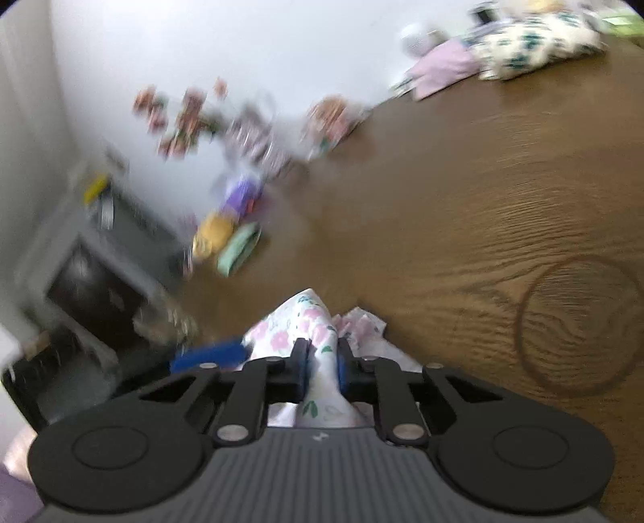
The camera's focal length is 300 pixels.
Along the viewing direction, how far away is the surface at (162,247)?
2725mm

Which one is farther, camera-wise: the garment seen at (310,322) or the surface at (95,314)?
the surface at (95,314)

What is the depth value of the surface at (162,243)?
2721mm

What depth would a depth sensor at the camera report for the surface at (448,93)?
396mm

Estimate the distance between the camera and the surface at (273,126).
683mm

